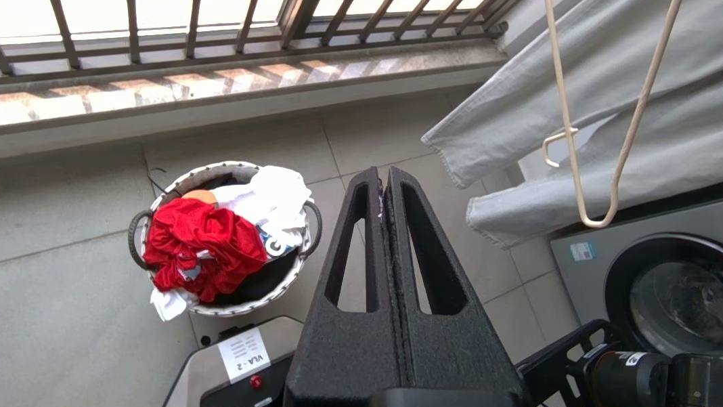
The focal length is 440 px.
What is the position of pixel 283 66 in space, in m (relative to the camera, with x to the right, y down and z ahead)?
(-0.233, -0.405, 1.289)

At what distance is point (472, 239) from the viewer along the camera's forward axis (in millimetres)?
1788

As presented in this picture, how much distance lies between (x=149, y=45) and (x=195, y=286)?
59.7cm

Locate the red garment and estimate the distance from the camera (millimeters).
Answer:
(204, 249), 893 millimeters

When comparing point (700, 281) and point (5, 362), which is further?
point (700, 281)

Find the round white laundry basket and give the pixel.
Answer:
(288, 276)

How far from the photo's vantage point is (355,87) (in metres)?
1.476

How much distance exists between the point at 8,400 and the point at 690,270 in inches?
83.57

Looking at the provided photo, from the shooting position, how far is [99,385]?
115.3 centimetres

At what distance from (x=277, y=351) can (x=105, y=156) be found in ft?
2.535

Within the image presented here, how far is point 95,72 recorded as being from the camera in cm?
102.0

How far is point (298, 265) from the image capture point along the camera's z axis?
3.540 feet

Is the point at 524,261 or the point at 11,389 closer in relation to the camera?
the point at 11,389

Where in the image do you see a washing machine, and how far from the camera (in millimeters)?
(682, 288), 1592 millimeters

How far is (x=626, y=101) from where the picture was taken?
2.685ft

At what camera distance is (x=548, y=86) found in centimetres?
93.9

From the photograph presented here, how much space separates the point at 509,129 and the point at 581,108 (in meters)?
0.177

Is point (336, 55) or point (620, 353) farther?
point (336, 55)

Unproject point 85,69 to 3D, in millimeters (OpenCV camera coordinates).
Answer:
(-650, -316, 998)

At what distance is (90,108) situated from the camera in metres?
1.033
